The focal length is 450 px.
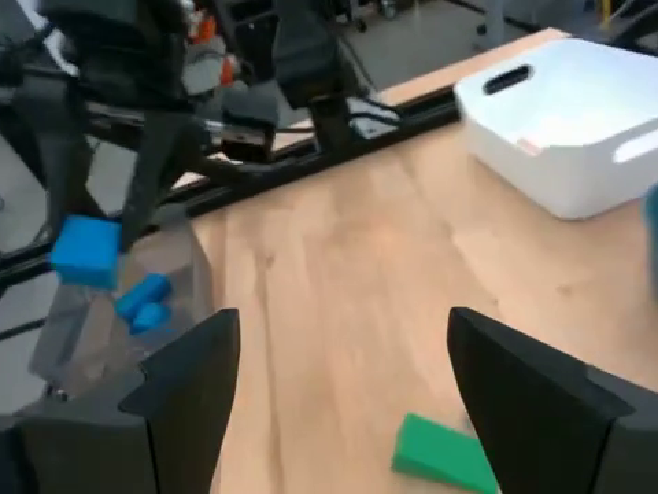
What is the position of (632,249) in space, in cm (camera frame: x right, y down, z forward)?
(23.4, 0.2, 35.6)

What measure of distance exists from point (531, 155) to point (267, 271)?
27.2 centimetres

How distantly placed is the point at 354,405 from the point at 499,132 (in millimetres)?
282

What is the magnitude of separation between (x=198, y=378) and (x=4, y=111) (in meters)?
0.257

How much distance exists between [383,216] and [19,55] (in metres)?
0.347

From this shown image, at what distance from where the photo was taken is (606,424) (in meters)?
0.059

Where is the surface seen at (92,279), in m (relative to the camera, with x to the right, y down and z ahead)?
(-0.125, 0.017, 0.226)

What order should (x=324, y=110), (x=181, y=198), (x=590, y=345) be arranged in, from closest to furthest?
(x=590, y=345) < (x=324, y=110) < (x=181, y=198)

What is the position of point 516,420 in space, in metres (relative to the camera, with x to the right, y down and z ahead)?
(0.033, 0.030, 0.080)

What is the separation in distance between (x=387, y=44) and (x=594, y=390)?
369.1 centimetres

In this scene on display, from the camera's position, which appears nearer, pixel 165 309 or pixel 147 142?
pixel 147 142

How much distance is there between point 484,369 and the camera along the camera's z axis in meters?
0.089

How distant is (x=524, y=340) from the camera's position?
0.087 m

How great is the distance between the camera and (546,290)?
13.84 inches

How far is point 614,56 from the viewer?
430 millimetres

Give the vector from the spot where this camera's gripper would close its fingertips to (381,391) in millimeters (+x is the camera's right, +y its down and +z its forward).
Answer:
(35, 87, 218)

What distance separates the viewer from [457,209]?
45.6 cm

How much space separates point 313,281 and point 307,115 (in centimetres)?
24.7

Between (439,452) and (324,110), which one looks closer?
(439,452)

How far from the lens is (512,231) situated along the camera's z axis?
0.410 m

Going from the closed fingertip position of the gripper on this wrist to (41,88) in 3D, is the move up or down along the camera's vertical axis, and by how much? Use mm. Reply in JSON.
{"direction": "up", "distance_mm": 102}

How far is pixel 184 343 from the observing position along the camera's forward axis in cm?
8.1

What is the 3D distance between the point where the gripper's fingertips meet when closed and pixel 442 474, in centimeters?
20.3

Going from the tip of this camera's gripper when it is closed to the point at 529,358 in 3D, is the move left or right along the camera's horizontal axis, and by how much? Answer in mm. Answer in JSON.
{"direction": "right", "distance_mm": 31}

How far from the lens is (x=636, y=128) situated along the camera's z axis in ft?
1.104

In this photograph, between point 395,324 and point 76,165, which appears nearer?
point 76,165

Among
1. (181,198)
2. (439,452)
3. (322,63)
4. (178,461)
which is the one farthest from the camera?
(181,198)
